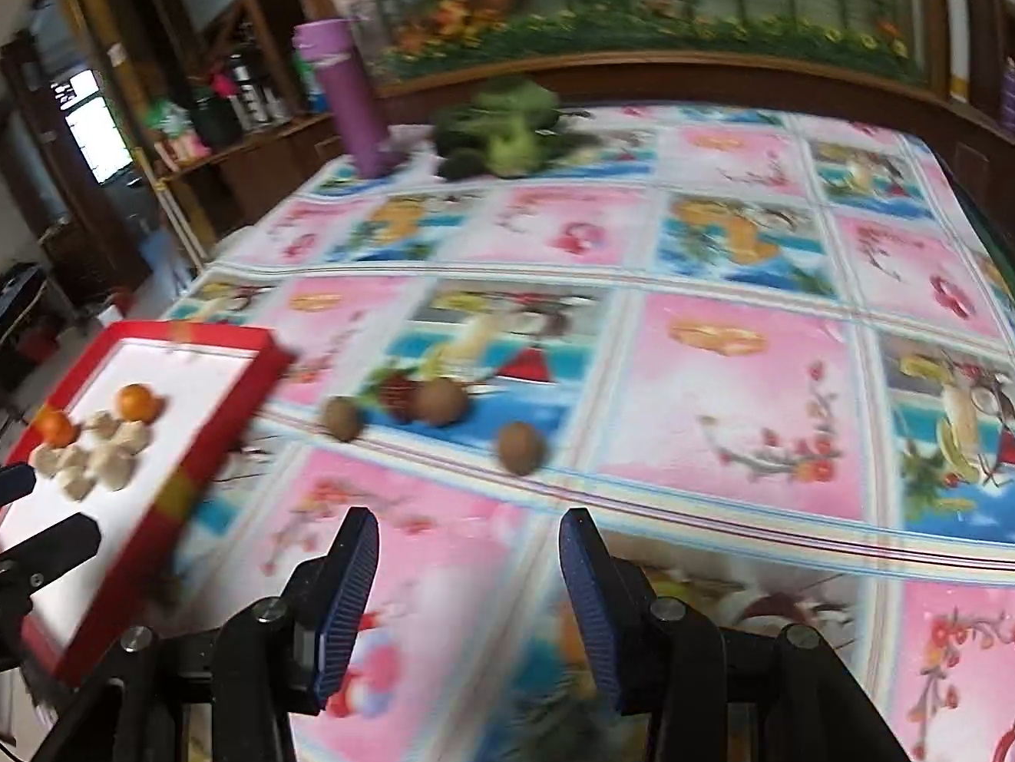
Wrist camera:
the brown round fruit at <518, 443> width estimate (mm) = 20
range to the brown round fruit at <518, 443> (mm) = 188
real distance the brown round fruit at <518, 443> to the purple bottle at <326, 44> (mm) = 497
